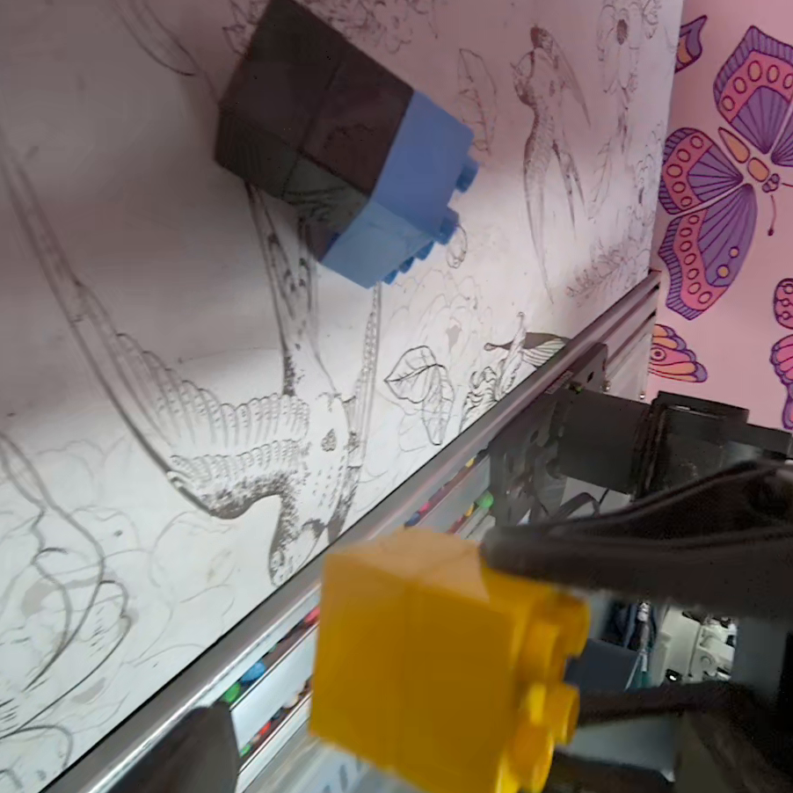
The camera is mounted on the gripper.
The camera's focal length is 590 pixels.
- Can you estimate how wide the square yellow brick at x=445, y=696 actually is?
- 5 centimeters.
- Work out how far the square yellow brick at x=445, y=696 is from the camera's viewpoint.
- 10 centimeters.
